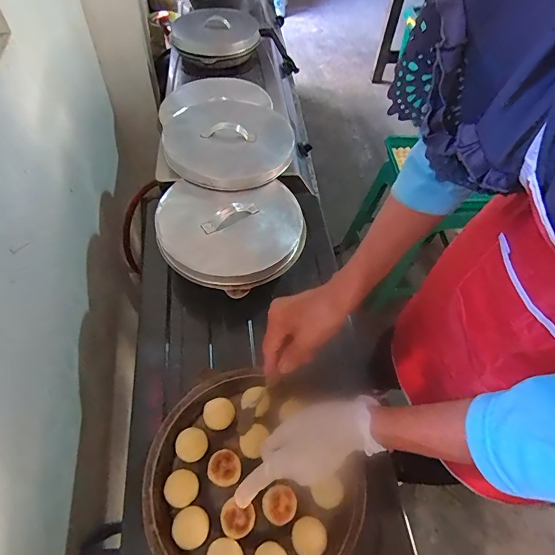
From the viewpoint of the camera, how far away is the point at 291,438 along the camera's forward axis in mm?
405

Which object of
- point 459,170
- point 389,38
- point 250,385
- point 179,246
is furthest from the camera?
point 389,38

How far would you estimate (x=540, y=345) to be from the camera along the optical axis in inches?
15.68

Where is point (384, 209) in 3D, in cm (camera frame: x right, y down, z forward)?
(12.3, -7.9, 42.5)

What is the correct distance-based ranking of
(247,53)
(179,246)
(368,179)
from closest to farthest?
(179,246) → (247,53) → (368,179)

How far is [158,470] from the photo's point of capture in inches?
17.82

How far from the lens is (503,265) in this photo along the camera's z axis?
448 millimetres

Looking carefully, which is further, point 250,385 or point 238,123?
point 238,123

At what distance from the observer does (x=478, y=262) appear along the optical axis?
1.635 ft

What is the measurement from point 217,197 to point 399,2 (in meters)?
1.802

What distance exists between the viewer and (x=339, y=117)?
186.7 cm

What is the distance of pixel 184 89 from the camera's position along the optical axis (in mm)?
867

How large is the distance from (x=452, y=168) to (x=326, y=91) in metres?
1.949

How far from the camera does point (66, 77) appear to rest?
995 millimetres

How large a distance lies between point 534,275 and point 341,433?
264 mm

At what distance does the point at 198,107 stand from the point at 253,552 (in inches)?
30.68

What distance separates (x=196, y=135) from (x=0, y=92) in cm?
30.9

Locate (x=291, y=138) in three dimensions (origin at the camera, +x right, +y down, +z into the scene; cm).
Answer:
(2.8, -28.0, 74.4)

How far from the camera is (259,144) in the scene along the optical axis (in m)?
0.734

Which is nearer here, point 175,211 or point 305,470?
point 305,470

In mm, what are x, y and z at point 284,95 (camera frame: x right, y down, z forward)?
(21, -577, 1167)

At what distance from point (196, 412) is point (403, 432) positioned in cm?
28.0

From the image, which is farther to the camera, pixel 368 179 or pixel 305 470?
pixel 368 179
